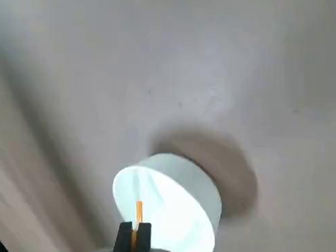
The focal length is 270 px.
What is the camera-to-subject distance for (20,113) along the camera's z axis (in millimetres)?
427

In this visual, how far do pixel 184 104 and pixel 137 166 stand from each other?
72 mm

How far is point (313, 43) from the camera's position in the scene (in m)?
0.17

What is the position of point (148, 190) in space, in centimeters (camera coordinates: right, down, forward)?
(-2.0, 6.5, 26.2)

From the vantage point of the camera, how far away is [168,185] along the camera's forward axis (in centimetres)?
24.5

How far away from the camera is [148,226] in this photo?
140 mm

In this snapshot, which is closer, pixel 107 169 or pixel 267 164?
pixel 267 164

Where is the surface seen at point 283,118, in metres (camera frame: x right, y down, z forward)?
(0.084, -0.005, 0.198)

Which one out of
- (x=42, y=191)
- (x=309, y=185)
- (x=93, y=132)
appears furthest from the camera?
(x=42, y=191)

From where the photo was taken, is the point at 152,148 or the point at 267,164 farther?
the point at 152,148

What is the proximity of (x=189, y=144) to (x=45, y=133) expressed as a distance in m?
0.27

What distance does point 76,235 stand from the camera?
55.1 cm

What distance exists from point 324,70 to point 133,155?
20.8 centimetres

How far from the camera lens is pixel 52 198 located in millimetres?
526

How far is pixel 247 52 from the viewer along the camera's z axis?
0.627 feet

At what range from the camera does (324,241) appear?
0.739ft
